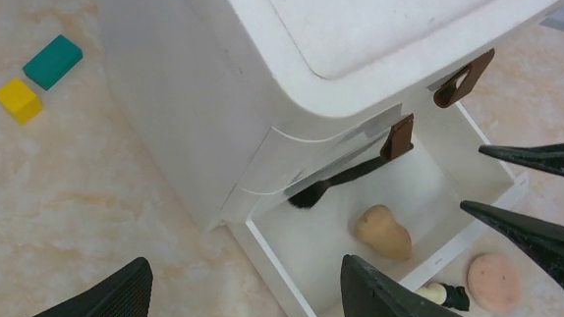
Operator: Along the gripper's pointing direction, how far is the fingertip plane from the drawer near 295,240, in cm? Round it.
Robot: 15
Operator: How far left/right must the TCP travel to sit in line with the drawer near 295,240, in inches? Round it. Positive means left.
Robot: -2
